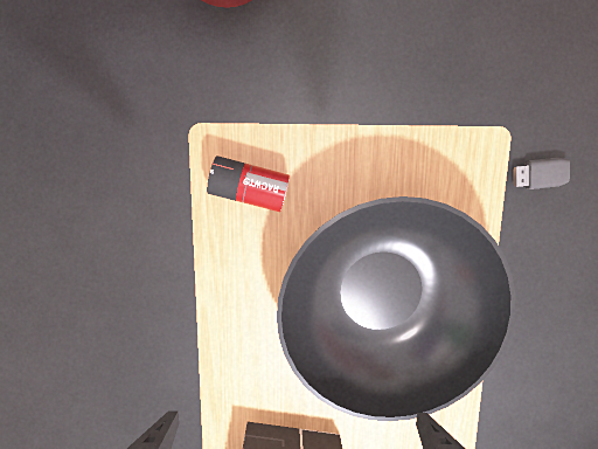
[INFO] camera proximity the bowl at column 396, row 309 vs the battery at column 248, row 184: The battery.
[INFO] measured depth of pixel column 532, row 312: 305 mm.
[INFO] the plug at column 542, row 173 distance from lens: 274 mm.
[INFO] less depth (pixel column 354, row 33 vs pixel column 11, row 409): Pixel column 354, row 33.
